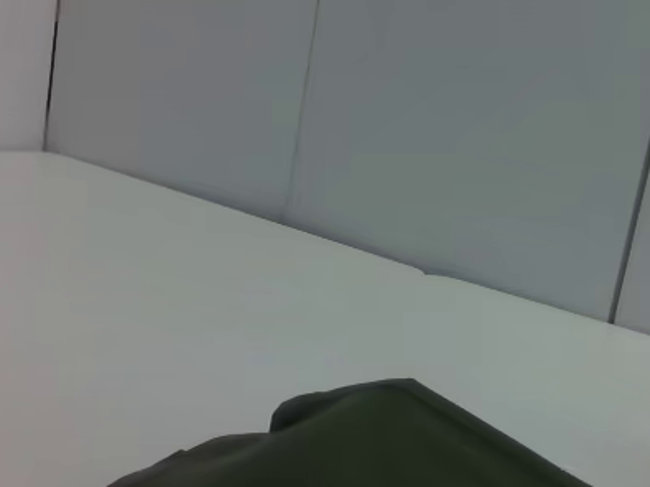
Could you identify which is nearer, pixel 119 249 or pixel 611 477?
pixel 611 477

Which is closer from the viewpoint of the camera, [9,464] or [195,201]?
[9,464]

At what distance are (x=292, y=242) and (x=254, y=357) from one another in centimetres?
36.6

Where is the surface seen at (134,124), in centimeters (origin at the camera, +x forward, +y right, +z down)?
(119.5, -22.7, -14.2)

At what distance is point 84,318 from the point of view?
67.6 cm

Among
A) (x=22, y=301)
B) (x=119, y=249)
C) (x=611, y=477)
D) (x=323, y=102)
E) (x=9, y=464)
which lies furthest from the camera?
(x=323, y=102)

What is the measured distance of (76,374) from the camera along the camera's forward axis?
574mm

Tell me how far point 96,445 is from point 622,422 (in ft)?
1.12

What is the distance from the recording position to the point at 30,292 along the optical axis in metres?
0.71

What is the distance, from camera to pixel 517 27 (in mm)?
921

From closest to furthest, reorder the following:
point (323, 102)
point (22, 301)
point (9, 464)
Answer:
1. point (9, 464)
2. point (22, 301)
3. point (323, 102)

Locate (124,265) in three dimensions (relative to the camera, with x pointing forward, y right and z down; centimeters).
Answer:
(82.1, -16.4, 1.8)

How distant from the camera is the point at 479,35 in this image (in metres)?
0.94

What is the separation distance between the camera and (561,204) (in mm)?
912

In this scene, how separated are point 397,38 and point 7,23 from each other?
484 mm

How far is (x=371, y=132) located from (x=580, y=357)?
1.145 ft

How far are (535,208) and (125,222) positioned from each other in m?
0.39

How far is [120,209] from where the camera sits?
1022 mm

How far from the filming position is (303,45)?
3.461 feet

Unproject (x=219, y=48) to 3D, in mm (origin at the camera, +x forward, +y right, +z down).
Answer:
(1116, -117, -217)

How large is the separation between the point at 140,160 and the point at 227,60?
174mm

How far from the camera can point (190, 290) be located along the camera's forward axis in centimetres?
78.3

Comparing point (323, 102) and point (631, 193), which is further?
point (323, 102)
